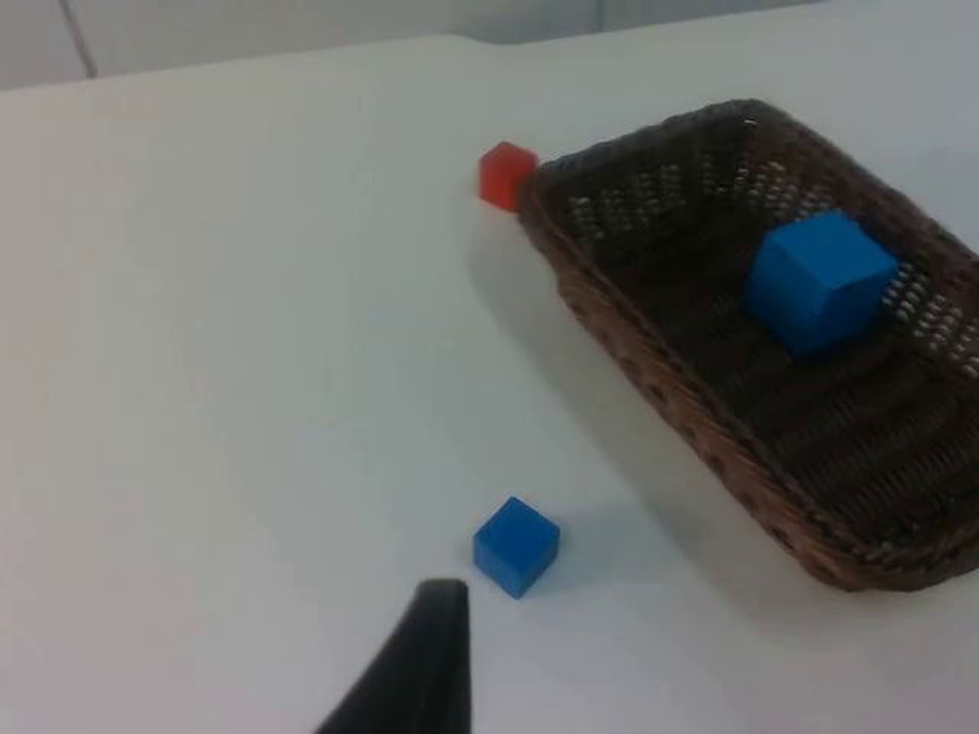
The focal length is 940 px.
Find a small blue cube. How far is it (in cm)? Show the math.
Position in the image: (514, 546)
Edges: (489, 575), (542, 515)
Size in the image = sqrt((542 - 489)^2 + (575 - 515)^2) = 80 px
Real size ≈ 3.6 cm
Distance = focal length * real size / size in the image = 940 * 3.6 / 80 = 42.3 cm
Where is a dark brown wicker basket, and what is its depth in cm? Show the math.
Position in the image: (848, 447)
Edges: (682, 435), (926, 217)
Size in the image = sqrt((926 - 682)^2 + (435 - 217)^2) = 327 px
Real size ≈ 17.8 cm
Distance = focal length * real size / size in the image = 940 * 17.8 / 327 = 51.2 cm
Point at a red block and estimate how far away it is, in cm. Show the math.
Position in the image: (508, 164)
Edges: (489, 200), (516, 147)
Size in the image = sqrt((516 - 489)^2 + (200 - 147)^2) = 59 px
Real size ≈ 3.7 cm
Distance = focal length * real size / size in the image = 940 * 3.7 / 59 = 58.9 cm
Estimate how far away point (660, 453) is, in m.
0.484
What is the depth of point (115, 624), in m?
0.417
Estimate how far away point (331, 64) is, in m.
0.707
